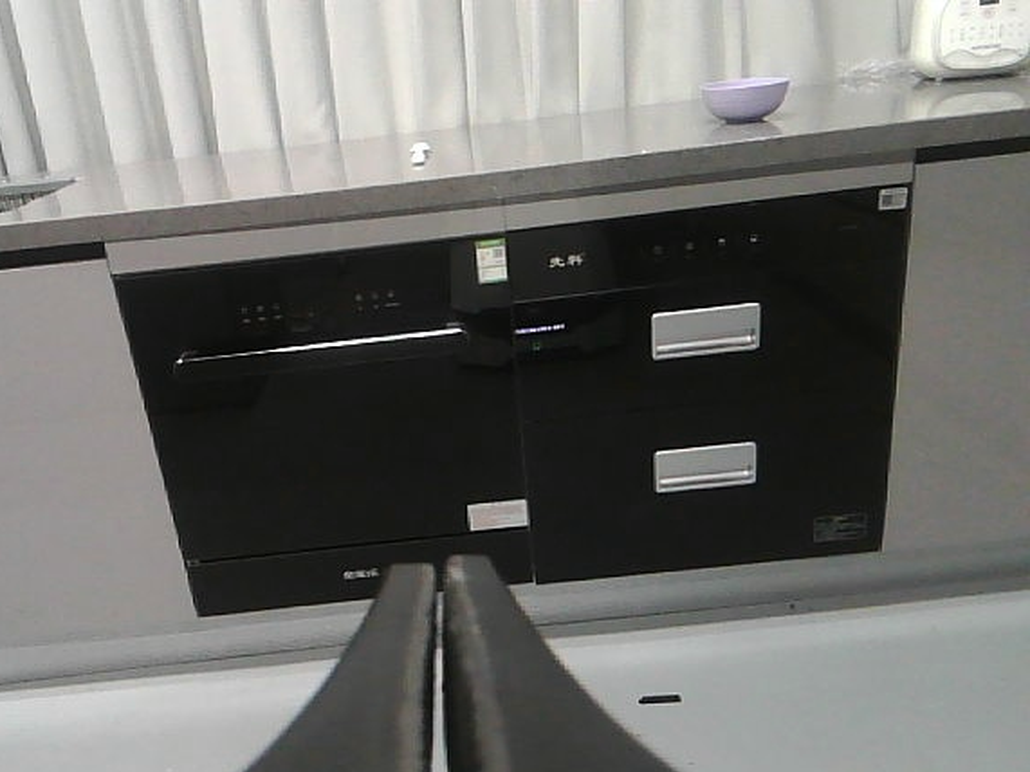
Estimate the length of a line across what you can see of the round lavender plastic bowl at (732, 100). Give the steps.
Real size ≈ 11.9 cm
Edge pixels: (704, 100), (781, 100)
Size in pixels = 781 - 704 = 77 px
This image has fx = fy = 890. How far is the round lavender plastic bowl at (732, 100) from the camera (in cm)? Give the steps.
Depth = focal length * real size / size in pixels = 890 * 11.9 / 77 = 137.5 cm
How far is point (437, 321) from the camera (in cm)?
135.5
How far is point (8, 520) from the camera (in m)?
1.471
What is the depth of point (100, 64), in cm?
180.9
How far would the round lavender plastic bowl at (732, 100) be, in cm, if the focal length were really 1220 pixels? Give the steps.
Depth = focal length * real size / size in pixels = 1220 * 11.9 / 77 = 188.5 cm
